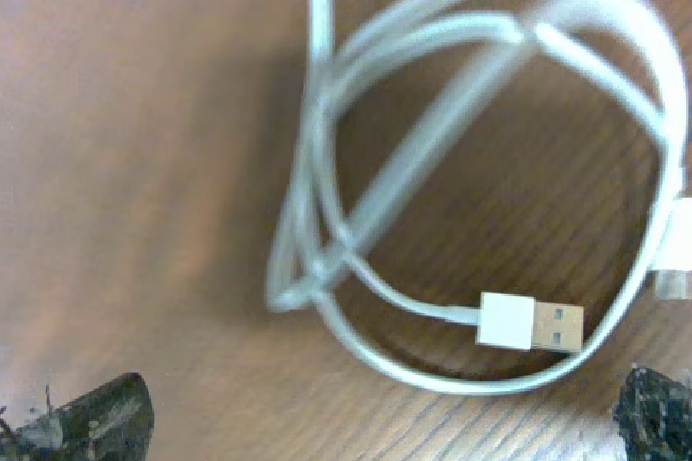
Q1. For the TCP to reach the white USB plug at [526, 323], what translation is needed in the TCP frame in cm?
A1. 4.1 cm to the right, 0.1 cm up, 3.7 cm forward.

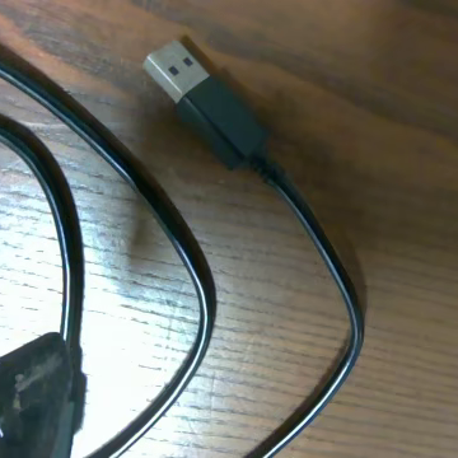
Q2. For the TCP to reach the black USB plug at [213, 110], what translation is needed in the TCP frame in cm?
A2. 1.5 cm to the left, 5.4 cm up, 3.7 cm forward.

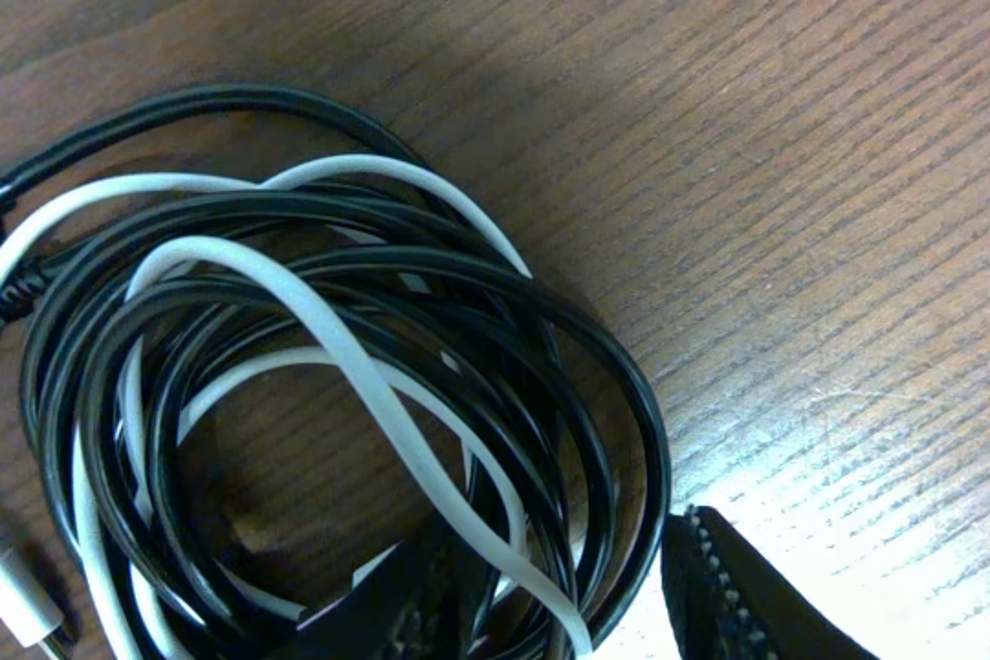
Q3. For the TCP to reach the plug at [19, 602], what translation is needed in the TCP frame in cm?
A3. 10.4 cm to the left, 2.3 cm down, 0.6 cm forward.

